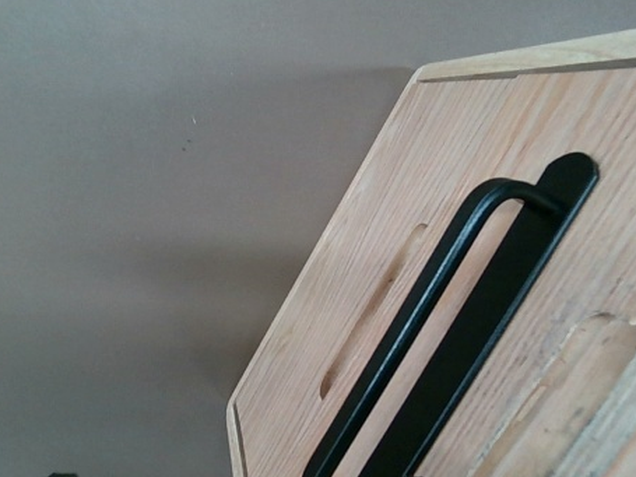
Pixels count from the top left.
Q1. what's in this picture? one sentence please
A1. a light wooden panel with cut corners and a long black handle fixed to it, seen at an angle against a plain grey surface.

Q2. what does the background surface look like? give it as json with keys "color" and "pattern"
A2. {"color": "grey", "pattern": "plain"}

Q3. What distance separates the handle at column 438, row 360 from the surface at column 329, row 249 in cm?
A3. 21.3

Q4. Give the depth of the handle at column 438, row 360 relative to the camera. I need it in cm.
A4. 23.7

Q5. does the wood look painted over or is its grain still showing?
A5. its grain is still showing.

